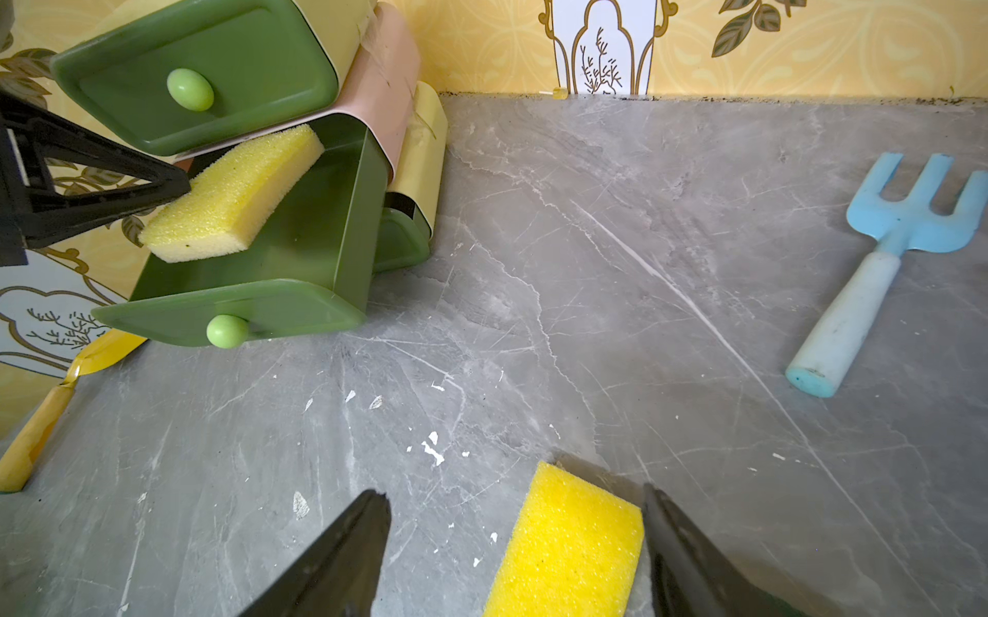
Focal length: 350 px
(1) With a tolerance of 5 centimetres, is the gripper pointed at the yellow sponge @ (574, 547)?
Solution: No.
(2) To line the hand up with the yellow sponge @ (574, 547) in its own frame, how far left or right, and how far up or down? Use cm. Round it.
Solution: 4 centimetres to the right, 11 centimetres down.
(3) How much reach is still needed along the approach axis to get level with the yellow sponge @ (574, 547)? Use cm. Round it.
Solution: About 6 centimetres.
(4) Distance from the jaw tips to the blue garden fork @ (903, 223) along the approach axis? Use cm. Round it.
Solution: About 18 centimetres.
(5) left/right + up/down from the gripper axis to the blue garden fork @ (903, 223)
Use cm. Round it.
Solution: 27 centimetres to the right, 3 centimetres up.
